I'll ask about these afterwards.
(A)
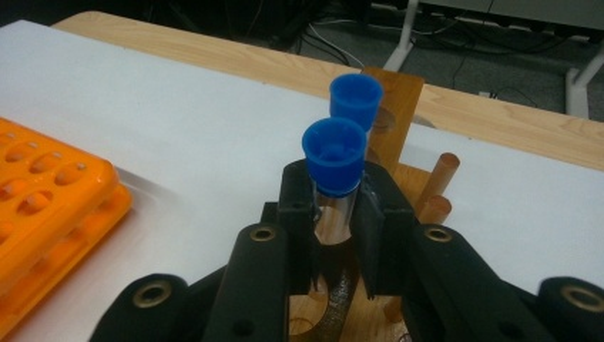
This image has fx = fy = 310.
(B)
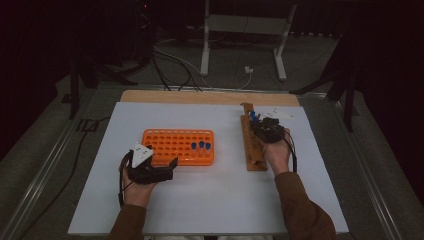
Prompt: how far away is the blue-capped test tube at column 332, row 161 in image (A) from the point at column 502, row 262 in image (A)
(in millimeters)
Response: 175mm

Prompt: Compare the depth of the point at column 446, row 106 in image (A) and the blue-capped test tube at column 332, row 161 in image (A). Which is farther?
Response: the point at column 446, row 106 in image (A)

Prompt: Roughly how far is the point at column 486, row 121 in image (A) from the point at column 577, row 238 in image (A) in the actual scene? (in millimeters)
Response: 141mm

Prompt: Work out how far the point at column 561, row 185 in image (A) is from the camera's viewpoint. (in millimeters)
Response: 225mm

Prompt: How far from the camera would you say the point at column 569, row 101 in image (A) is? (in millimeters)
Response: 1239mm

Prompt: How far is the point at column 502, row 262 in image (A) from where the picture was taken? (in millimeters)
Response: 187mm

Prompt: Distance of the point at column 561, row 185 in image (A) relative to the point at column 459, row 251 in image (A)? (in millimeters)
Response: 226mm

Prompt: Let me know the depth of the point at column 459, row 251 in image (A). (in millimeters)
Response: 64mm

